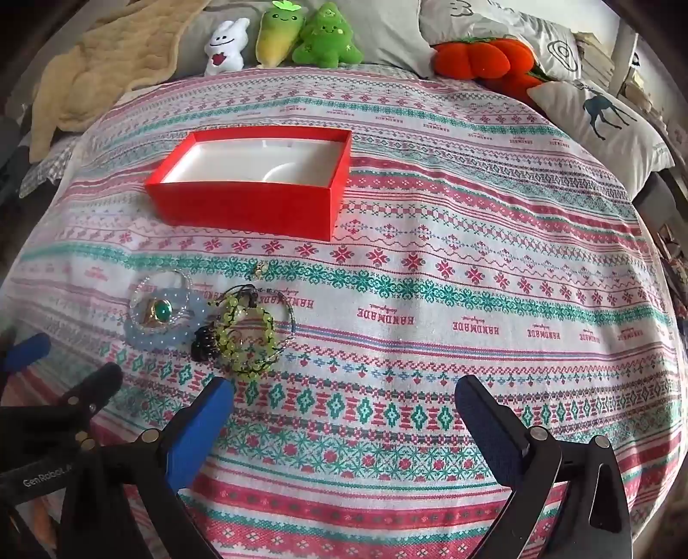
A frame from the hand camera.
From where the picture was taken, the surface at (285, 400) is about 14.7 centimetres away.
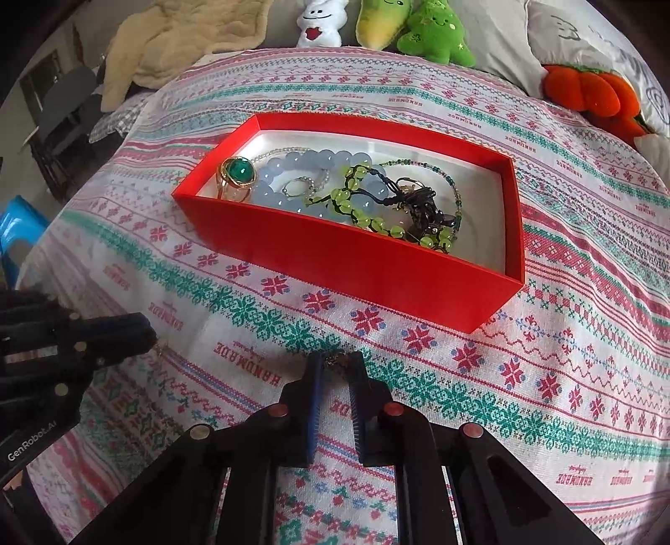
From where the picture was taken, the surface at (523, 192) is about 15.9 centimetres away.
